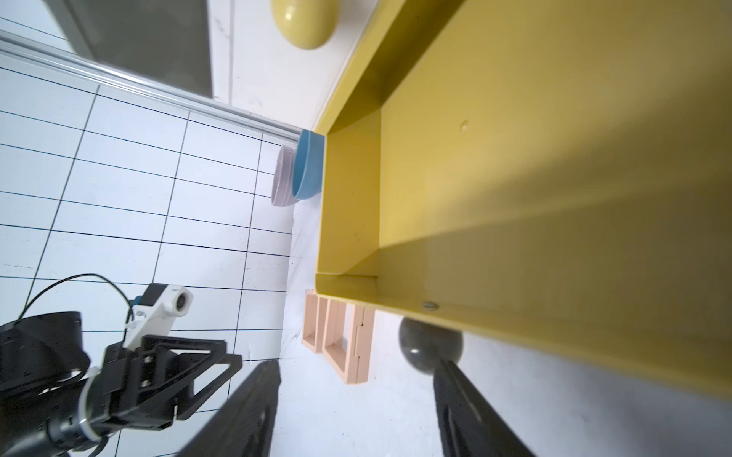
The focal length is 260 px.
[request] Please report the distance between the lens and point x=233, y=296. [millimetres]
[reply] Estimated at 574 mm.
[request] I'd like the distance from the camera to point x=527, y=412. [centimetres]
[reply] It's about 11 cm away.
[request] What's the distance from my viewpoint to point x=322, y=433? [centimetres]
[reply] The camera is 29 cm from point x=322, y=433.
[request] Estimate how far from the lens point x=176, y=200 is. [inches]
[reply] The camera is 22 in from point x=176, y=200.
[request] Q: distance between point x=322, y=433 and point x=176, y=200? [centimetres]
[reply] About 52 cm apart.
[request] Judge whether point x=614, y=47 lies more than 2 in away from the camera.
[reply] Yes.
